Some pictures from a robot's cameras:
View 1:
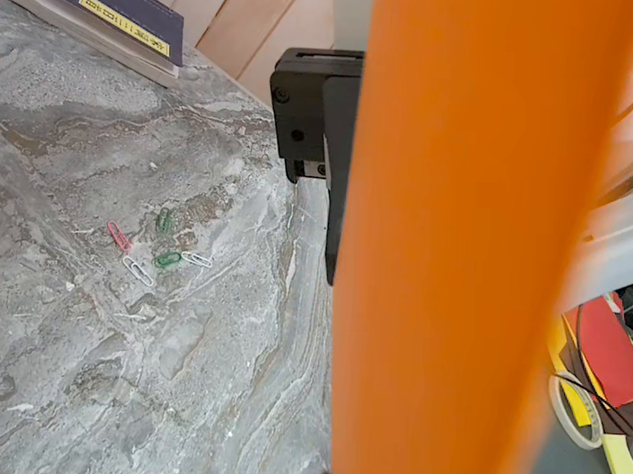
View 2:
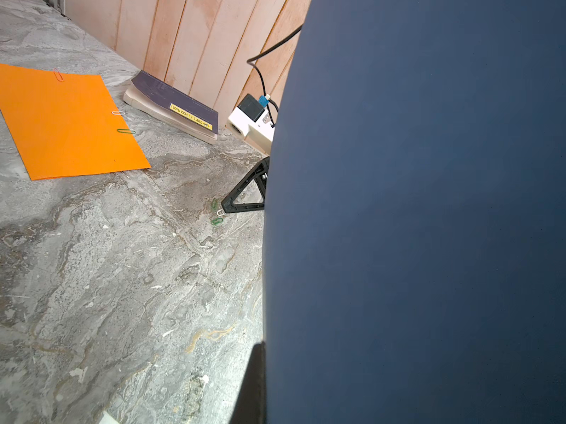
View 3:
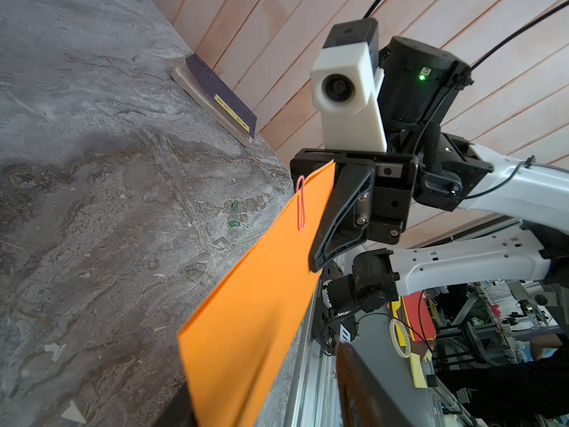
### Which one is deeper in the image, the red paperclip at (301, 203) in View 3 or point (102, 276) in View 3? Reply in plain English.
Point (102, 276) in View 3, by depth.

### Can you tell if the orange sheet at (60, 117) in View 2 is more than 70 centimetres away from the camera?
no

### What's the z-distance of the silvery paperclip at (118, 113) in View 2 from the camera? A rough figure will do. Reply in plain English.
40 centimetres or so.

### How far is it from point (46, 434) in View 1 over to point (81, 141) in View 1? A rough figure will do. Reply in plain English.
Somewhere around 21 centimetres.

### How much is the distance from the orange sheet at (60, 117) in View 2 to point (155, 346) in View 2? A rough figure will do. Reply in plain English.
My estimate is 34 centimetres.

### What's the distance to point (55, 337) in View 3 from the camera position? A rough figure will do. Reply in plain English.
About 19 centimetres from the camera.

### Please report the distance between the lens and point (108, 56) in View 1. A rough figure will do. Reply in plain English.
The depth is 51 centimetres.

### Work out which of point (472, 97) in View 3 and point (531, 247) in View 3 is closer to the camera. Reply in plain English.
It's point (531, 247) in View 3.

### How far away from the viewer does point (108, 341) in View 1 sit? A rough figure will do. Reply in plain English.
Maybe 36 centimetres.

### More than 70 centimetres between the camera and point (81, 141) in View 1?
no

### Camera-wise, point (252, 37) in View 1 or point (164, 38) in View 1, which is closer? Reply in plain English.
Should be point (164, 38) in View 1.

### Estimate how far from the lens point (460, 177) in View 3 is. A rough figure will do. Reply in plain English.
Close to 27 centimetres.

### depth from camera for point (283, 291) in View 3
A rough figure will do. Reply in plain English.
Estimated at 12 centimetres.

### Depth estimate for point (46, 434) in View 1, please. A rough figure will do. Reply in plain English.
Approximately 31 centimetres.

